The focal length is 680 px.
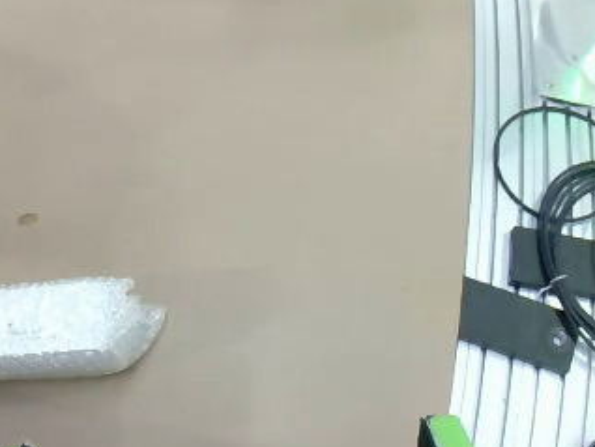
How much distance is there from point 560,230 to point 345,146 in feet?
0.92

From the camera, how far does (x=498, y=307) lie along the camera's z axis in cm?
65.5

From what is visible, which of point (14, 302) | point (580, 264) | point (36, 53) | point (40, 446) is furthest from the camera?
point (580, 264)

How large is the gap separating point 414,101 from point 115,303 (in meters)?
0.32

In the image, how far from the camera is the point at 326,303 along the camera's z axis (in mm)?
515

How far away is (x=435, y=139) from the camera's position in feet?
1.88

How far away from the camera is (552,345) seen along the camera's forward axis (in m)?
0.64

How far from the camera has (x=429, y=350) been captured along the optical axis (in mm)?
504

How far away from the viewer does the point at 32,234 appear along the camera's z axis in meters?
0.53

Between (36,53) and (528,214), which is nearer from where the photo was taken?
(36,53)

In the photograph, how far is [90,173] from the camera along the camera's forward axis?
1.799ft

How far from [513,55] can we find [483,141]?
140mm

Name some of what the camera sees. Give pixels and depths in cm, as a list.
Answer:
- wrapped clock (32, 331): 41.7 cm

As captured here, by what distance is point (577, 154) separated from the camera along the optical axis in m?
0.74

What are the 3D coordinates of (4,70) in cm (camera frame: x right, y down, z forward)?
(-27.1, -14.8, 58.6)

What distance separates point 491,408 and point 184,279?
332 millimetres

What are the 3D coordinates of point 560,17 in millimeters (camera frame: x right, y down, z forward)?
(322, -246, 753)

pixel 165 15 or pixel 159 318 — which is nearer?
pixel 159 318
